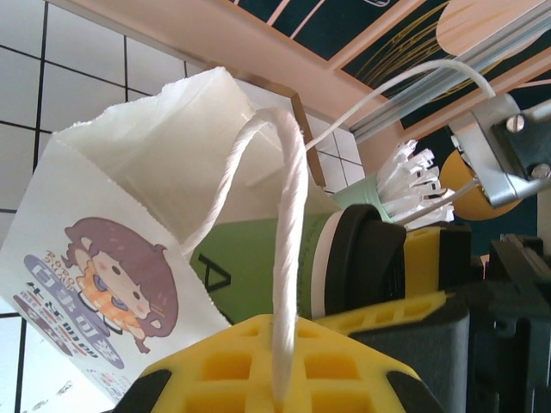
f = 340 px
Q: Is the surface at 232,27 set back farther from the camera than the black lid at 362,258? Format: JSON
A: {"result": true}
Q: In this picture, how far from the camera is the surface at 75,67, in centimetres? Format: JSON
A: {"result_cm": 43.7}
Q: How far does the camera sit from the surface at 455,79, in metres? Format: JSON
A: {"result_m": 0.775}
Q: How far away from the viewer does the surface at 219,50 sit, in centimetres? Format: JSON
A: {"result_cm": 61.7}
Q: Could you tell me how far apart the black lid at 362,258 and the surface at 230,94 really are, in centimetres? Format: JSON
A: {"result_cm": 13.7}
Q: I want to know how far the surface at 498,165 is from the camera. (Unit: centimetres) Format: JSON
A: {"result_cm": 12.6}
